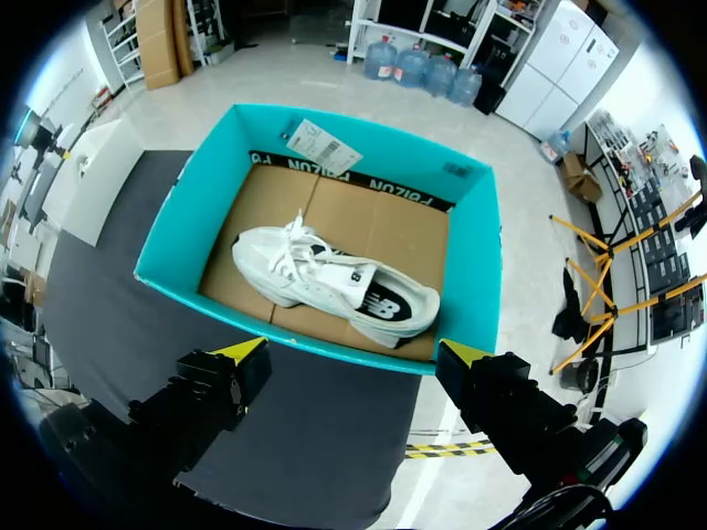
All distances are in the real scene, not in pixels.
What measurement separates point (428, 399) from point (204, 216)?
1226mm

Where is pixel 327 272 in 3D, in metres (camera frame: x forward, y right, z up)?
(0.261, -0.031, -0.013)

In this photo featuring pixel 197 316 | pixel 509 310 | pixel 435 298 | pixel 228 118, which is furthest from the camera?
pixel 509 310

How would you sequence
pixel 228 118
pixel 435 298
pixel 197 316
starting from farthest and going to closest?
pixel 197 316 → pixel 228 118 → pixel 435 298

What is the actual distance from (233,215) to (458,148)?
178.0cm

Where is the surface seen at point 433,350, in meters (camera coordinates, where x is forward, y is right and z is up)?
(0.331, 0.121, -0.140)

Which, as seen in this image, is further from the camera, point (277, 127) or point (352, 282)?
point (277, 127)

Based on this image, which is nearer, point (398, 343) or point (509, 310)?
point (398, 343)

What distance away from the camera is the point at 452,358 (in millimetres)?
91

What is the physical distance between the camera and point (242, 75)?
1688mm

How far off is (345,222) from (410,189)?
4.97 inches

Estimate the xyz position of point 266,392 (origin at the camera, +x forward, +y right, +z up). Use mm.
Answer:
(293, -133, -198)

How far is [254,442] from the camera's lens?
26.1cm

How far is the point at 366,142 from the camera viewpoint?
0.309 m

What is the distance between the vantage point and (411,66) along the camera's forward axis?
1553 mm

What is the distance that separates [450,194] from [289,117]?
11.24 inches

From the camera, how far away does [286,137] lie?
327mm

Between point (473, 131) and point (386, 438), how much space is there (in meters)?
2.252

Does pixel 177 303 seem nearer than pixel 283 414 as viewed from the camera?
No

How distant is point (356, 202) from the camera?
40.2 centimetres

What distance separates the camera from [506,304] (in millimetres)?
1202

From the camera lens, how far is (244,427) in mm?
268

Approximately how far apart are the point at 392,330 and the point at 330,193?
260mm
